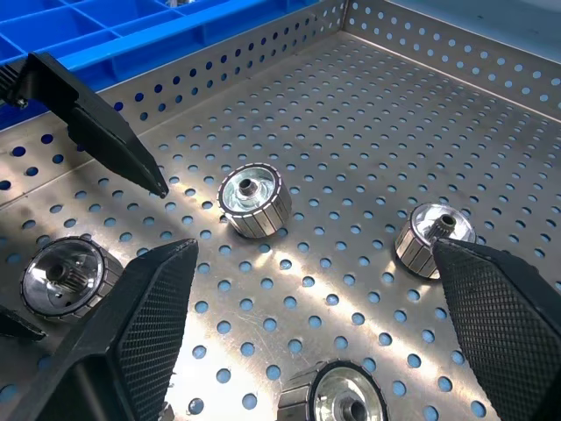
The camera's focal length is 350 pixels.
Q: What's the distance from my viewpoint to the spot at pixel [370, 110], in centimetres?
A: Roughly 31.5 cm.
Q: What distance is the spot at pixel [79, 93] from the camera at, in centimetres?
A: Roughly 15.9 cm.
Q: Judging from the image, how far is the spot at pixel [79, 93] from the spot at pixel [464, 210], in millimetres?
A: Roughly 248 mm.
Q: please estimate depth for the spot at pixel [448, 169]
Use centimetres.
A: Roughly 27.2 cm.
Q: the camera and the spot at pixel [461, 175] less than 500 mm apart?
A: Yes.
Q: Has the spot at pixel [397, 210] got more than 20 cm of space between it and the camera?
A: Yes.
